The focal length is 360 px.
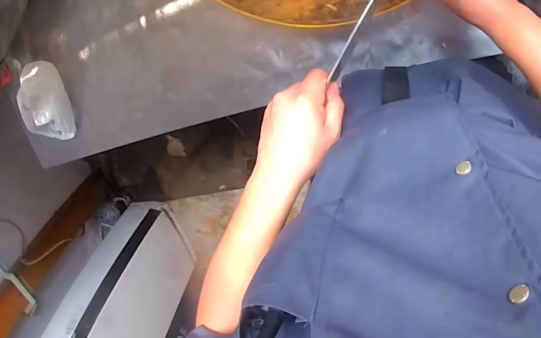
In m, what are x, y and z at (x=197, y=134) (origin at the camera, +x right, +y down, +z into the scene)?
(-0.364, -0.161, 1.752)

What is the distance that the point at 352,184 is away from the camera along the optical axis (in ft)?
1.031

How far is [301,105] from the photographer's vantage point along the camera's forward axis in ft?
1.180

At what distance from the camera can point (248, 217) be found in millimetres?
390

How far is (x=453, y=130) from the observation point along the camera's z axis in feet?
0.811

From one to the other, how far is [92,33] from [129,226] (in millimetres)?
1462

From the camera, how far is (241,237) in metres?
0.392

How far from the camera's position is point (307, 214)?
0.321m

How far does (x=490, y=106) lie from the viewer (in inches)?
13.56

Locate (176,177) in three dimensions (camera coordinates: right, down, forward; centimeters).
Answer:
(-52.0, 5.5, 194.7)

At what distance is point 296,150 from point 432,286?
20.2 cm

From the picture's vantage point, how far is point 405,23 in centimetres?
50.3

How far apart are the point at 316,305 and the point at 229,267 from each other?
0.176 metres

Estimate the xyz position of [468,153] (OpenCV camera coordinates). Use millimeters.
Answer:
(144, -9, 236)

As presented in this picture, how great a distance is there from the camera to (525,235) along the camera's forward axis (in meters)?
0.173
